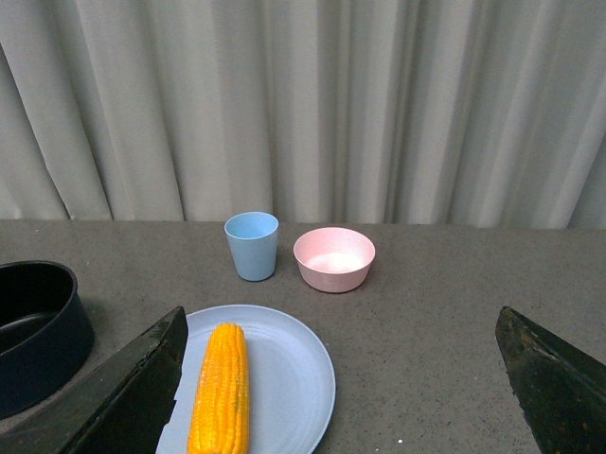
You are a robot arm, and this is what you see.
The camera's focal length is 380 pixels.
> Is the gripper's left side, from the camera's view, the side facing the corn?
Yes
> From the camera's view, if the gripper moved a little rightward, would the space between it and the corn get larger or smaller?
Larger
